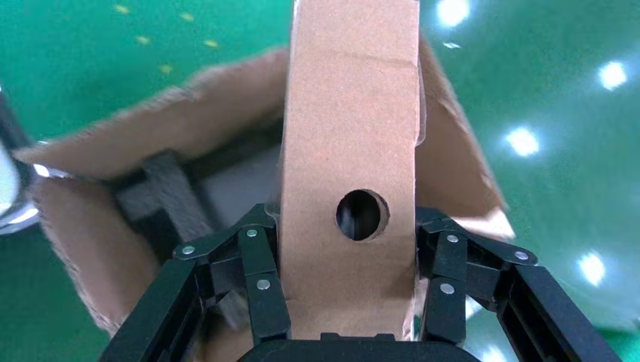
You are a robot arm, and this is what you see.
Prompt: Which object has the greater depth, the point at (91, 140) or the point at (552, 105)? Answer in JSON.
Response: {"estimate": "point at (552, 105)"}

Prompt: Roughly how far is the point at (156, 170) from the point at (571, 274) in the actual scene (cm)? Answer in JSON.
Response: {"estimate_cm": 77.7}

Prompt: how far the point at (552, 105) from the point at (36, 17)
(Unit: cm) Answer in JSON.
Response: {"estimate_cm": 88.6}

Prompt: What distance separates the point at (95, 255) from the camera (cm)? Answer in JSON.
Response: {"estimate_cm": 33.1}

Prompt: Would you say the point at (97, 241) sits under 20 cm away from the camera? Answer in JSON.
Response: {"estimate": false}

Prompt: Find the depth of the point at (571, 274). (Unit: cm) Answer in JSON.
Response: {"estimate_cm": 65.4}

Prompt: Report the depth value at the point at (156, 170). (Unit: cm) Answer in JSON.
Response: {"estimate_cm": 42.7}

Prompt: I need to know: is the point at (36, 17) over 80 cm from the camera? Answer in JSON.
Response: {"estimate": false}

